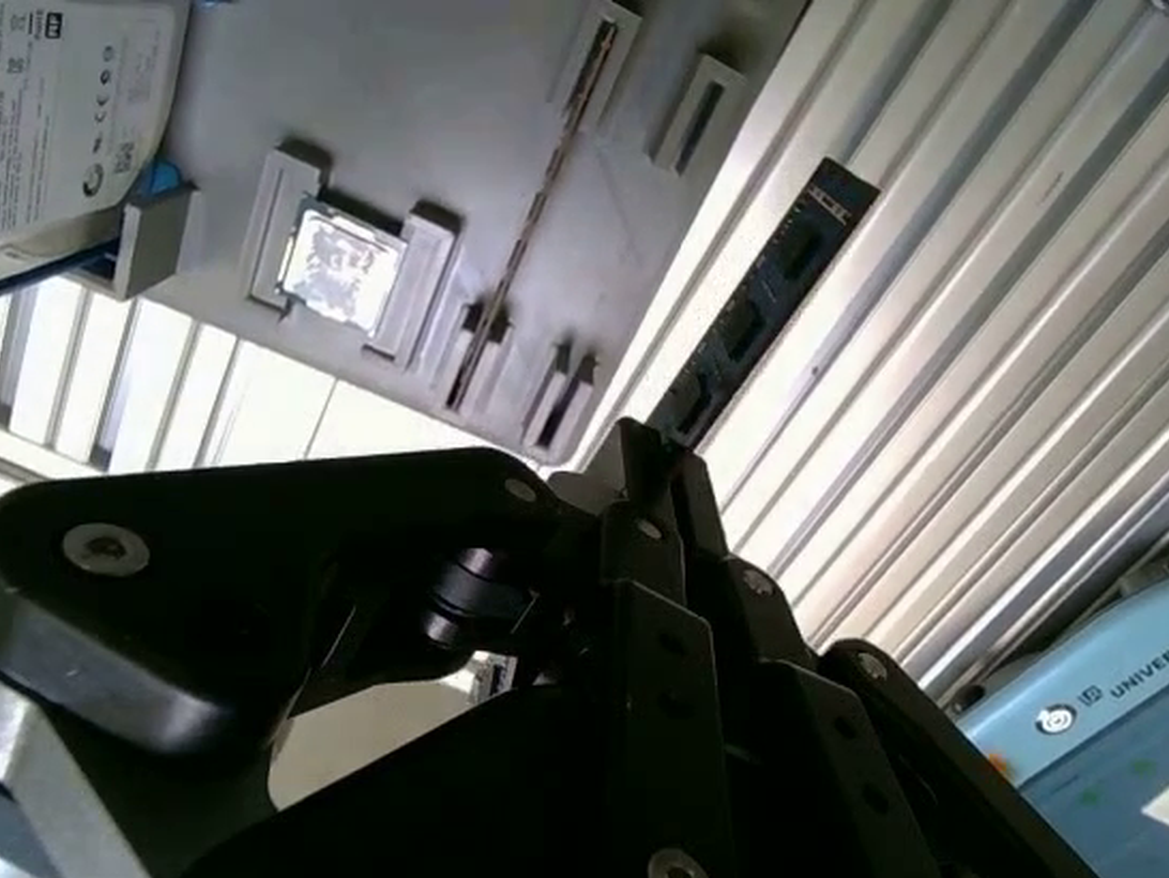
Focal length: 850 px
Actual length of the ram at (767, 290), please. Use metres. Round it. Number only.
0.05
